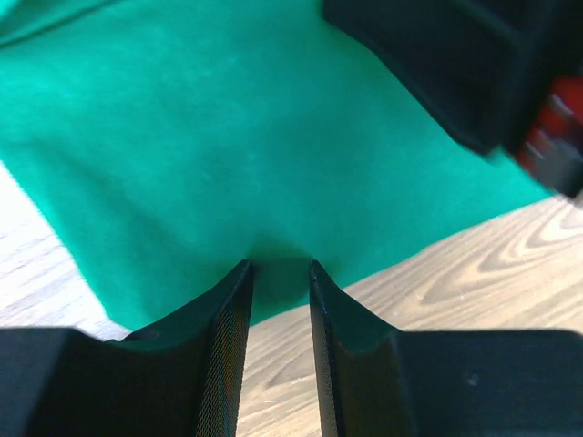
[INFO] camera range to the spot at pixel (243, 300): 0.12m
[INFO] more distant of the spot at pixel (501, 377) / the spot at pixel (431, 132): the spot at pixel (431, 132)
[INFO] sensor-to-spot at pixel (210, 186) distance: 0.14m
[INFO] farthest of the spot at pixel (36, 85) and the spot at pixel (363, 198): the spot at pixel (363, 198)
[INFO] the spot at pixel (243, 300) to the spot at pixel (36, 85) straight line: 0.09m
